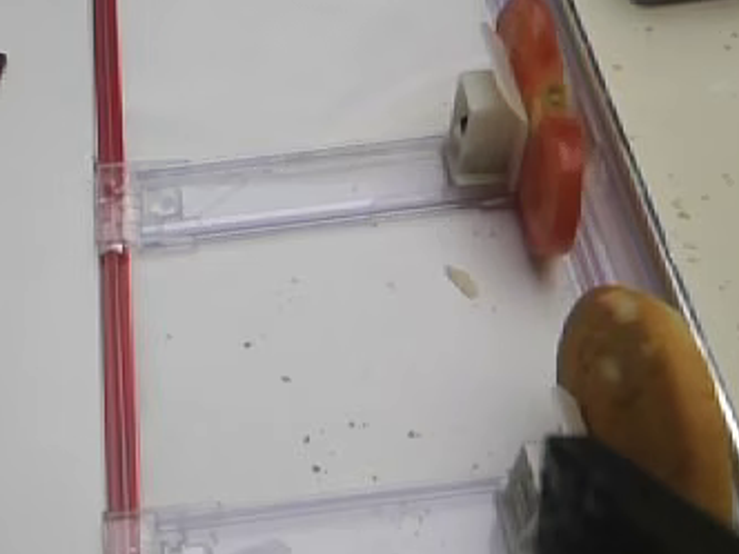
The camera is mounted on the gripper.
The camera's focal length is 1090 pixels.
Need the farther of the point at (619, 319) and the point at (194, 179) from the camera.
the point at (194, 179)
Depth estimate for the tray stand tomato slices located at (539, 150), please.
36.2 centimeters
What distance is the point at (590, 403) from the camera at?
30.6 centimeters
